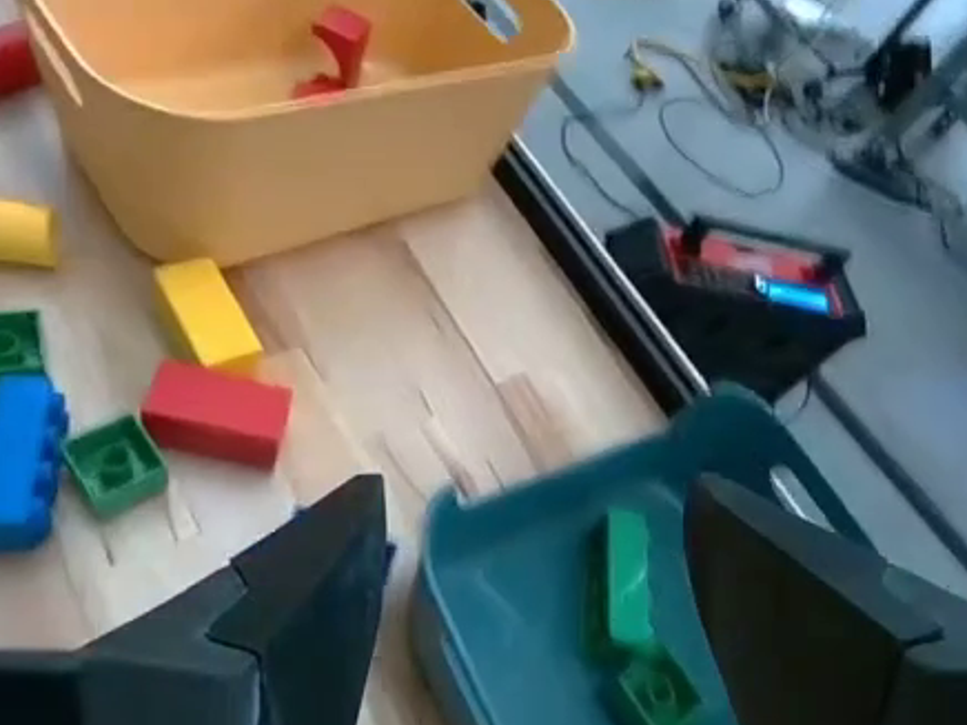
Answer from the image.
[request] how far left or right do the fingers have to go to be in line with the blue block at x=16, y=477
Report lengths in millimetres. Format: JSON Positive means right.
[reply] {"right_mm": -179}
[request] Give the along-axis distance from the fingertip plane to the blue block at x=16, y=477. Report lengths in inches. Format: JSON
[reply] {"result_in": 5.6}
